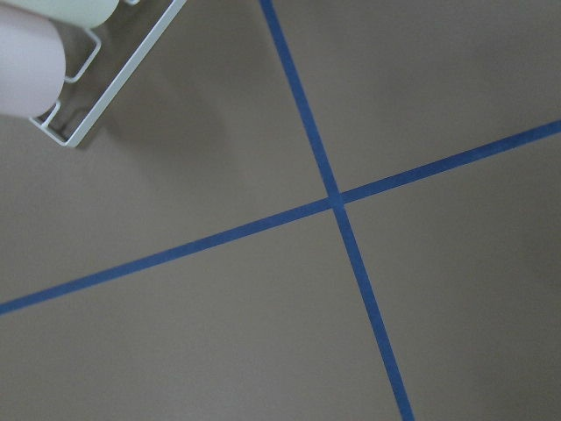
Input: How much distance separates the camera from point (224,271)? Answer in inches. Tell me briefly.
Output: Point (224,271) has a depth from the camera of 14.0 in.
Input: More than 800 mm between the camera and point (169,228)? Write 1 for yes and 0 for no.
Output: 0
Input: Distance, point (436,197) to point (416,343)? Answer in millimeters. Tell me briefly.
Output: distance from point (436,197) to point (416,343) is roughly 122 mm
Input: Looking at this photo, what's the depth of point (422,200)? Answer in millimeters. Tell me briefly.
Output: In camera coordinates, point (422,200) has a depth of 336 mm.
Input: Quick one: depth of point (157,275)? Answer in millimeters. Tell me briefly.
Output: Point (157,275) has a depth from the camera of 361 mm.
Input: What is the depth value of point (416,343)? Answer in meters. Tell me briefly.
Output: From the viewpoint of this photo, point (416,343) is 0.339 m away.
